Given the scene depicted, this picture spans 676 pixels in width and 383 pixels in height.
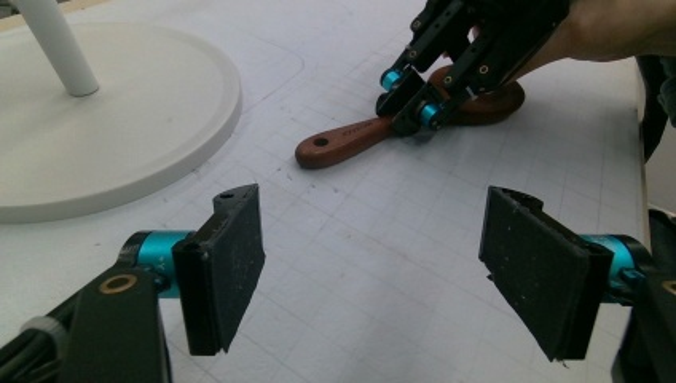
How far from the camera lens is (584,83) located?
34.5cm

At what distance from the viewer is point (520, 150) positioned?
261mm

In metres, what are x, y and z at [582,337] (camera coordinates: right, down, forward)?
(0.050, 0.030, 0.071)

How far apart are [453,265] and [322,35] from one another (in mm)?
269

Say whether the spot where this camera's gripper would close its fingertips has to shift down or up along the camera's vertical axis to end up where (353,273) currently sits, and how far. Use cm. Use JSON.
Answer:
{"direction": "down", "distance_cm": 3.5}

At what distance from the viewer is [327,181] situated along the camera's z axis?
0.219 meters

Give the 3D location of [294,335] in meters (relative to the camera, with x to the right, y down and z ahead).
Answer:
(-0.020, 0.065, 0.155)

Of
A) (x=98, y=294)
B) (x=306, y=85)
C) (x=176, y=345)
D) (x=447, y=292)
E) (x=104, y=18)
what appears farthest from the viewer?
(x=104, y=18)

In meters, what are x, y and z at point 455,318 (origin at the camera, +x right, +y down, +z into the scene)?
(0.057, 0.062, 0.168)

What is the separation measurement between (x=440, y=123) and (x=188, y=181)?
16.6 cm

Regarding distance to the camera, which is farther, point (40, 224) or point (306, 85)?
point (306, 85)

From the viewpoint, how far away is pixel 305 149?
0.218 metres

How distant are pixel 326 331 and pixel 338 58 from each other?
0.251 meters

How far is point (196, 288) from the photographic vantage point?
0.070 meters

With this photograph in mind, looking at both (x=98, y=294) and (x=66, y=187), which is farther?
(x=66, y=187)

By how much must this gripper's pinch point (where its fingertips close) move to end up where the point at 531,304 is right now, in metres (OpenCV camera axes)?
(0.036, 0.019, -0.033)

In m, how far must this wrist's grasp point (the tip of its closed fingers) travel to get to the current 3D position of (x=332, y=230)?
0.083

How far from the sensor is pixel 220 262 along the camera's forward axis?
7.4 cm

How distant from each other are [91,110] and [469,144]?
26.2 cm

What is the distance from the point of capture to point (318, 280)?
174 millimetres

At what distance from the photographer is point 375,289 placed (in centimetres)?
17.4

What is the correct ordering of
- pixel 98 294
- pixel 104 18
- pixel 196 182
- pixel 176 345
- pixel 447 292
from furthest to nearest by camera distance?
pixel 104 18, pixel 196 182, pixel 447 292, pixel 176 345, pixel 98 294

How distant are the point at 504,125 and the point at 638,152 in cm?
11.0

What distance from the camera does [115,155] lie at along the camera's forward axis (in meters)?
0.200

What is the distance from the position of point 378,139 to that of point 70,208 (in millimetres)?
186

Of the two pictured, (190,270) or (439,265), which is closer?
(190,270)

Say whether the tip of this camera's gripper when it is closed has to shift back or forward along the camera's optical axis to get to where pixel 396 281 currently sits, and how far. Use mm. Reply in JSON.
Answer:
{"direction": "forward", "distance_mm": 64}
